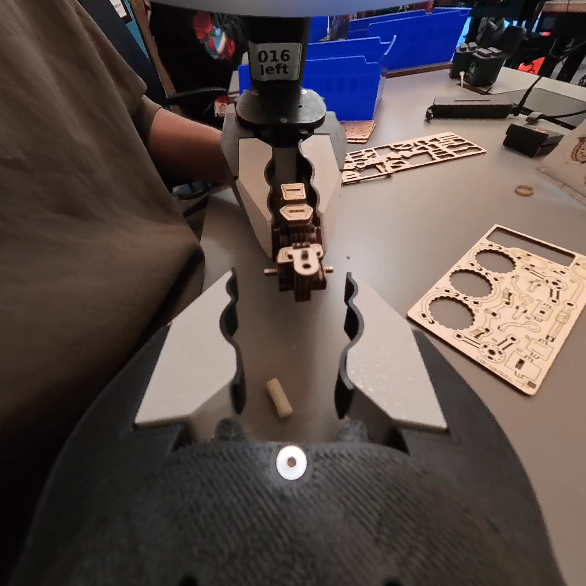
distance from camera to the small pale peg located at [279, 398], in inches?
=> around 6.6 in
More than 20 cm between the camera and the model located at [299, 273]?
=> no
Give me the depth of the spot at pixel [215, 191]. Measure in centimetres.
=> around 38.4 cm
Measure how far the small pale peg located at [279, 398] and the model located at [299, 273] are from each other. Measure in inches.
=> around 4.0 in
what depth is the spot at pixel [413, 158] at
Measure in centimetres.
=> around 38.6 cm
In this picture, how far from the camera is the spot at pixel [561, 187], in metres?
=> around 0.283 m
